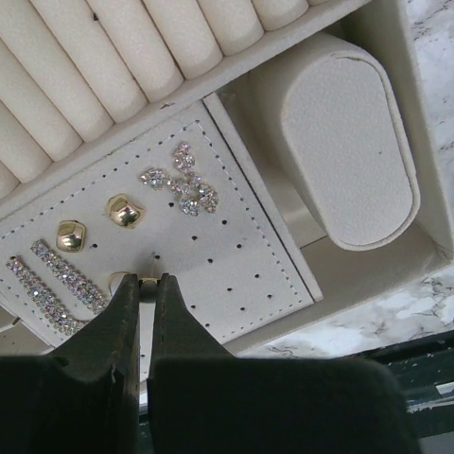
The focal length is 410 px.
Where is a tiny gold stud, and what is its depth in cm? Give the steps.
Pixel: (69, 241)
Endpoints: (68, 252), (72, 220)
Size in the image = √((72 - 68)² + (252 - 220)²) = 32 px
Physical size ≈ 1.2 cm
Depth = focal length · physical size / size in the image = 410 · 1.2 / 32 = 15.4 cm
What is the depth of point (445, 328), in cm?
30.0
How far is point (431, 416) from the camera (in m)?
0.363
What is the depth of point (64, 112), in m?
0.129
